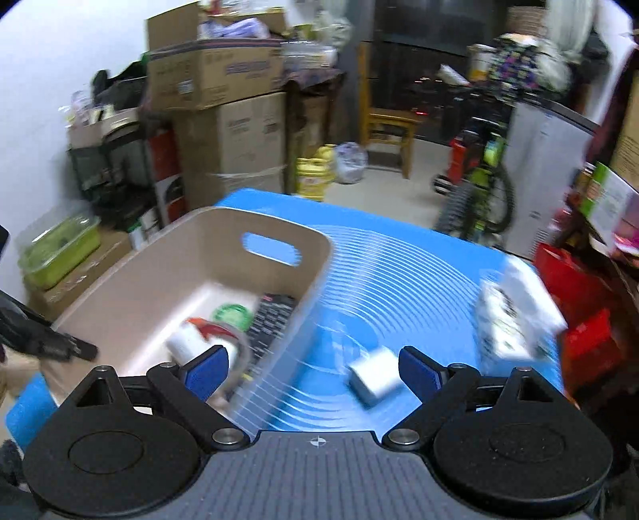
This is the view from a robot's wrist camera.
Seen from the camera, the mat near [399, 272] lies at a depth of 46.3 centimeters.
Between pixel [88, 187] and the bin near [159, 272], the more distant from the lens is pixel [88, 187].
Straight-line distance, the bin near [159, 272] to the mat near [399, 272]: 35.0 centimeters.
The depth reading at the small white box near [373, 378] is 29.1 centimeters.
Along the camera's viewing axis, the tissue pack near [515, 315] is 32.0 centimeters out.
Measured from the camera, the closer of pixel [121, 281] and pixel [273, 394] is pixel [273, 394].
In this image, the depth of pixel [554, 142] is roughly 89.7 centimeters.
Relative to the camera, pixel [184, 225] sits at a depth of 33.8 centimeters.
